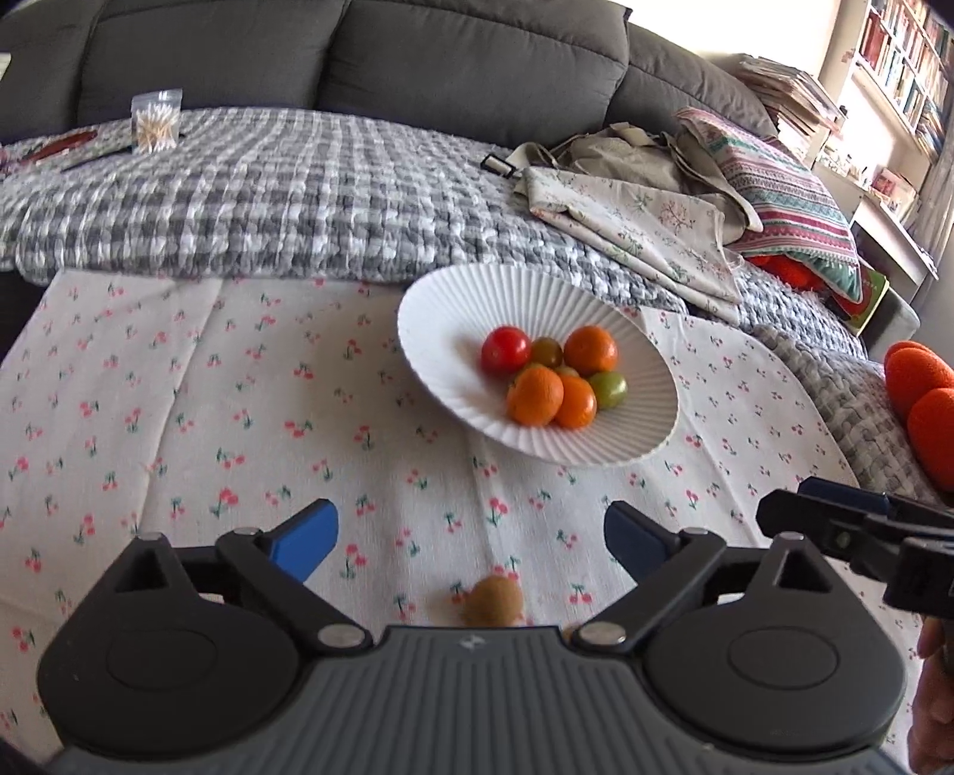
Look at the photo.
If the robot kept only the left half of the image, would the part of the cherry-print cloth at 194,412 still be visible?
yes

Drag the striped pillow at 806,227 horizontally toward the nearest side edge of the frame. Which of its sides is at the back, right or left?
left

